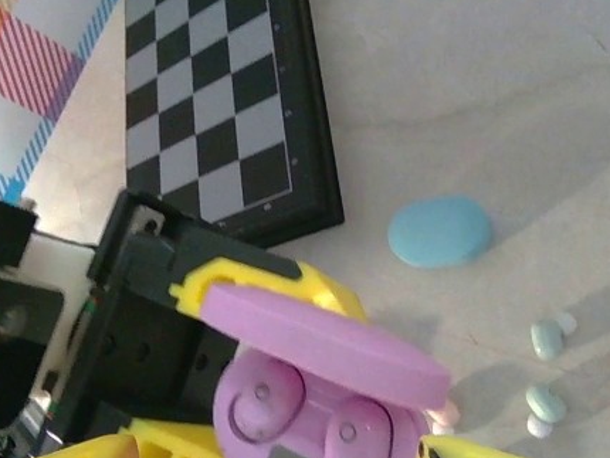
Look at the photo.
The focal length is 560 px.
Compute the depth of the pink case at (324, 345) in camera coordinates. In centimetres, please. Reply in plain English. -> Measured from the camera, the pink case at (324, 345) is 11.1 centimetres away.
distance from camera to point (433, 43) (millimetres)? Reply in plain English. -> The range from the camera to point (433, 43) is 409 millimetres.
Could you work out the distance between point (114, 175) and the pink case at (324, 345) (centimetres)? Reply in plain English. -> The pink case at (324, 345) lies at a distance from point (114, 175) of about 49.2 centimetres.
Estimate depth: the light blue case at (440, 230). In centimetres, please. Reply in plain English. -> The range from the camera to the light blue case at (440, 230) is 33.9 centimetres.
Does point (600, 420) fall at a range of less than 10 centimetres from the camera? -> nope
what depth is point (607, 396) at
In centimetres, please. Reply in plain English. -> Point (607, 396) lies at roughly 29.4 centimetres from the camera.
